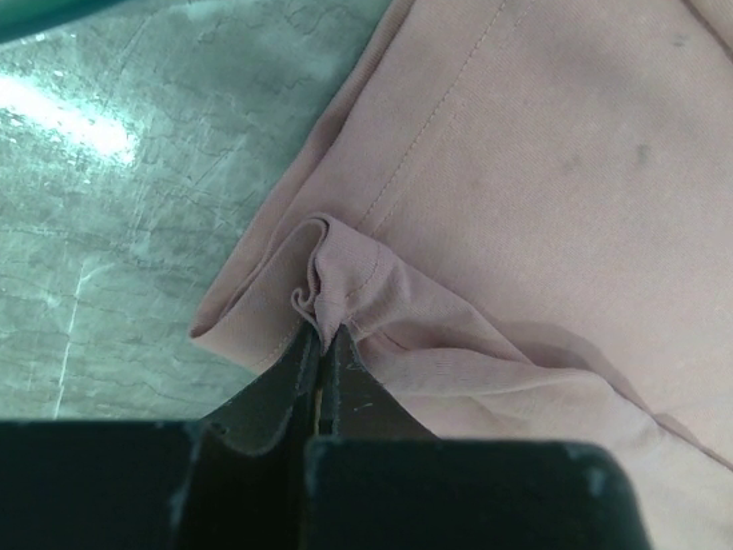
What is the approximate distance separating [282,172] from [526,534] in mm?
122

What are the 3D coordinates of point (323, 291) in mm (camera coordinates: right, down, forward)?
(-12, 5, 145)

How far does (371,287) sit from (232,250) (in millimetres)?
41

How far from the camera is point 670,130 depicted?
0.526 ft

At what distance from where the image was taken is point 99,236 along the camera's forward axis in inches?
5.37

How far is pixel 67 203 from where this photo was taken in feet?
0.427

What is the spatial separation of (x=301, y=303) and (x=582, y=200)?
0.094m

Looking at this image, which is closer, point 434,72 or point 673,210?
point 434,72

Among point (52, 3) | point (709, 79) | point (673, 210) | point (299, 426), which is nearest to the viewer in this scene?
point (299, 426)

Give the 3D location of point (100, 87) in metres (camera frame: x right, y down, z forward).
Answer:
(-0.062, -0.044, 0.119)

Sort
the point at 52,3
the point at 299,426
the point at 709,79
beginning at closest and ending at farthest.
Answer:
the point at 299,426 → the point at 52,3 → the point at 709,79

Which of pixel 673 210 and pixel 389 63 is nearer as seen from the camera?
pixel 389 63

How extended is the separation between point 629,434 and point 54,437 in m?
0.241

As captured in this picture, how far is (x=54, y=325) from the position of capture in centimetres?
14.6

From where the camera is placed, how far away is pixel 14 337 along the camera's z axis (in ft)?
0.475

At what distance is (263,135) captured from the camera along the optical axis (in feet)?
0.439

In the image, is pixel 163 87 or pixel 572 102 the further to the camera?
pixel 572 102

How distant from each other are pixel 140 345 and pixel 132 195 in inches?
1.89

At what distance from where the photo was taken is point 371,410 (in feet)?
0.279

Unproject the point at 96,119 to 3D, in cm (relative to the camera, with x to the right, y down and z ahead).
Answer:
(-6.5, -3.7, 12.2)

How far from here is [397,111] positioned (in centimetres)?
13.8

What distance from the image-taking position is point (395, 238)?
0.508ft

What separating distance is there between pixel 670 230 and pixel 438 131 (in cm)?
9.4
